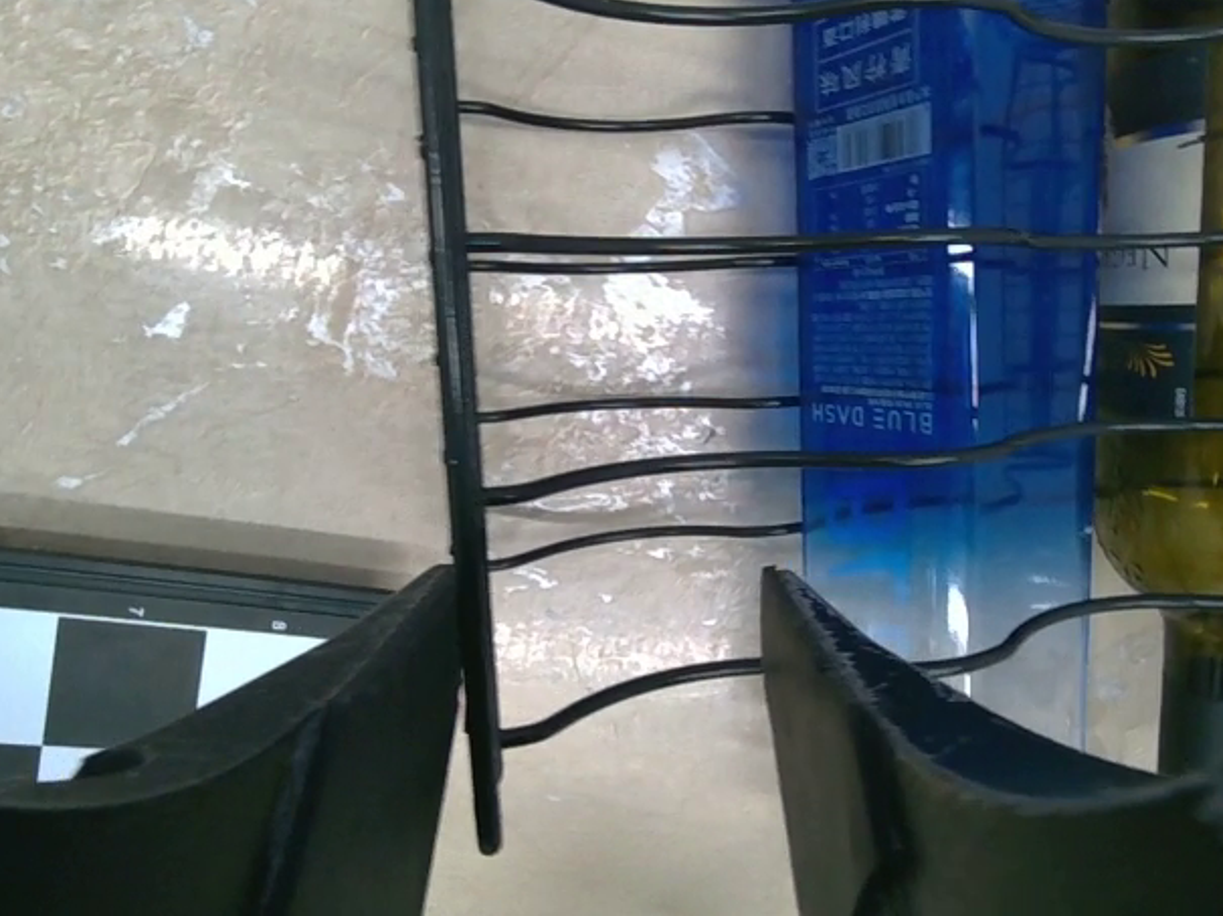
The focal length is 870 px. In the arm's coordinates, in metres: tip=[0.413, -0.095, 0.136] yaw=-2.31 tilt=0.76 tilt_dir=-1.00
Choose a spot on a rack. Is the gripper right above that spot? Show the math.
Rack: at (542, 253)
Going straight down, the gripper lands at: (534, 475)
Error right in the image ≈ -0.001 m
Error up in the image ≈ 0.064 m
Image right, in the arm's axes = (cos(yaw), sin(yaw)) = (cos(-2.31), sin(-2.31)) = (-0.674, -0.739)
Image up, in the arm's axes = (-sin(yaw), cos(yaw)) = (0.739, -0.674)
Move = error right × image right + error up × image up = -0.001 × (-0.674, -0.739) + 0.064 × (0.739, -0.674) = (0.048, -0.042) m
New position = tip + move = (0.413, -0.095) + (0.048, -0.042) = (0.461, -0.137) m
Length of the move = √(0.048² + (-0.042)²) = 0.064 m
Lined up (within 0.02 m)? 0.064 ≥ 0.02, so no
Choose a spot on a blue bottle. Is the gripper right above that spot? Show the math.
Blue bottle: at (947, 106)
Going straight down, the gripper lands at: (534, 475)
Error right in the image ≈ 0.088 m
Error up in the image ≈ 0.096 m
Image right, in the arm's axes = (cos(yaw), sin(yaw)) = (cos(-2.31), sin(-2.31)) = (-0.674, -0.739)
Image up, in the arm's axes = (-sin(yaw), cos(yaw)) = (0.739, -0.674)
Move = error right × image right + error up × image up = 0.088 × (-0.674, -0.739) + 0.096 × (0.739, -0.674) = (0.012, -0.130) m
New position = tip + move = (0.413, -0.095) + (0.012, -0.130) = (0.425, -0.225) m
Length of the move = √(0.012² + (-0.130)²) = 0.131 m
Lined up (within 0.02 m)? 0.131 ≥ 0.02, so no
